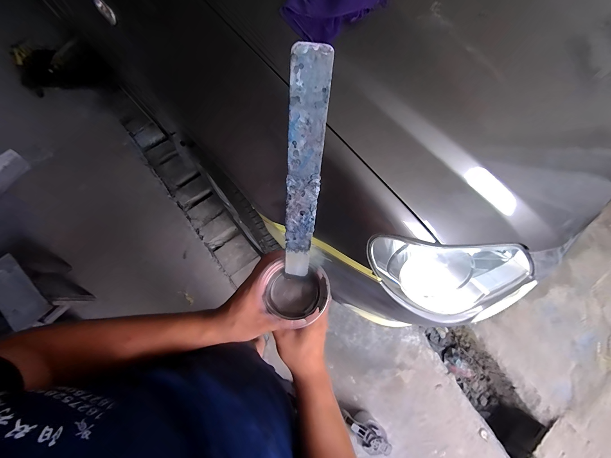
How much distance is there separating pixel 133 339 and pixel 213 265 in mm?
1064

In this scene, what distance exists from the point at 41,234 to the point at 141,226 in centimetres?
41.7

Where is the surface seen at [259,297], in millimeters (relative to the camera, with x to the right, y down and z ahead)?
(-61, 90, 342)

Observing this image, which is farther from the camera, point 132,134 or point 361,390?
point 132,134

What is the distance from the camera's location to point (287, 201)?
275mm

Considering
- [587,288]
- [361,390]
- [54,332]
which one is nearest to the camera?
[54,332]

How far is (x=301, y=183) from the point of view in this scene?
0.852ft

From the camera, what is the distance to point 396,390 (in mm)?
1194

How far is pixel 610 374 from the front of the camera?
119.7 cm

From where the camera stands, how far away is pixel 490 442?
44.51 inches

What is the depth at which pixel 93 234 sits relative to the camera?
4.331ft

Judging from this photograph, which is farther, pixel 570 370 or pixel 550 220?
pixel 570 370

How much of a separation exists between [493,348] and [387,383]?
541mm

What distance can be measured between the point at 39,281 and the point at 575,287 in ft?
8.624

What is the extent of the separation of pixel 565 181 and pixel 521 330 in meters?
0.825

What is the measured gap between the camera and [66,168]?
142.7 centimetres

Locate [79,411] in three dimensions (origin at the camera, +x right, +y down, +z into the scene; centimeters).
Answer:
(-16.4, 13.3, 18.9)

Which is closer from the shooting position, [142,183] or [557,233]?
[557,233]

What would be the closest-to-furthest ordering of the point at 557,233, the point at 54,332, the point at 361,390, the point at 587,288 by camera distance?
the point at 54,332, the point at 557,233, the point at 361,390, the point at 587,288

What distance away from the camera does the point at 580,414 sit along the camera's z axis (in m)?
1.161

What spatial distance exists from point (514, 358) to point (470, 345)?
18.4 centimetres

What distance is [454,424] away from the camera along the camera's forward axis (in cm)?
115.7

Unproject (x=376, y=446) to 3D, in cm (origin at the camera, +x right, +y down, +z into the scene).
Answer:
(26.5, 81.2, 96.9)
